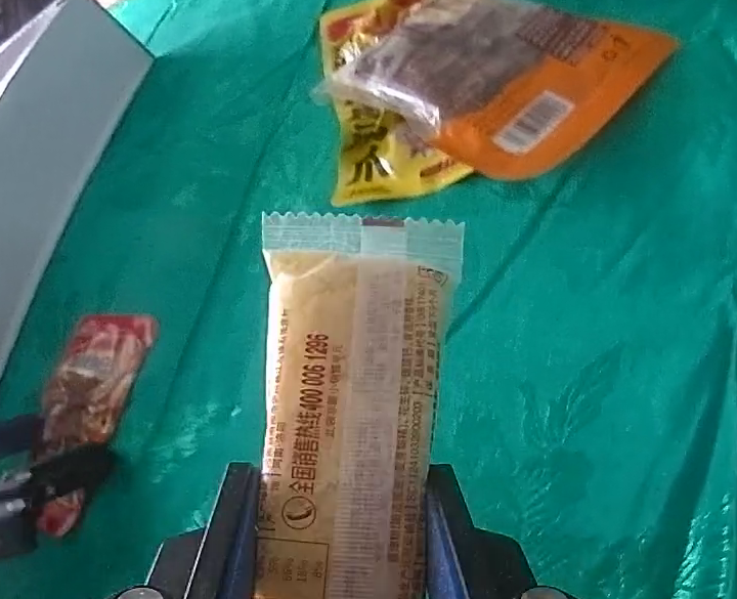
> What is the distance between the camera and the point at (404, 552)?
About 101 millimetres from the camera.
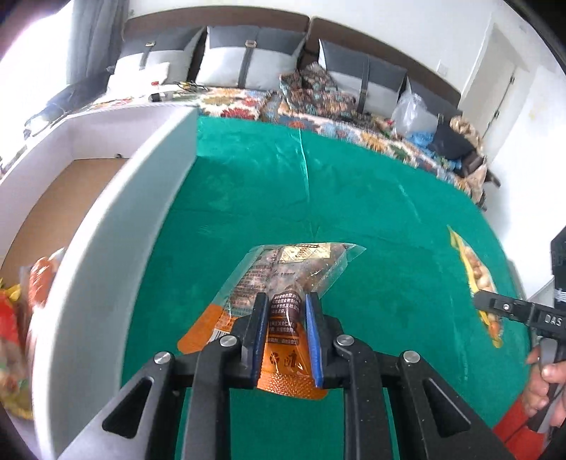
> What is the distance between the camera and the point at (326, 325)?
About 88 millimetres from the camera.
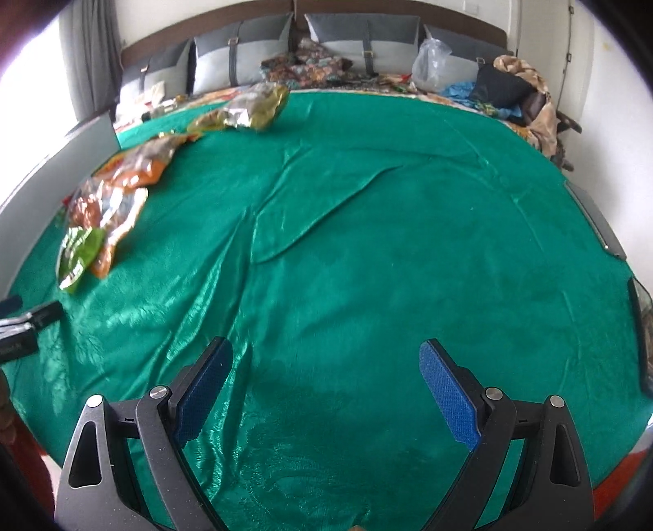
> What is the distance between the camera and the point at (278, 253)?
About 159 millimetres from the camera.
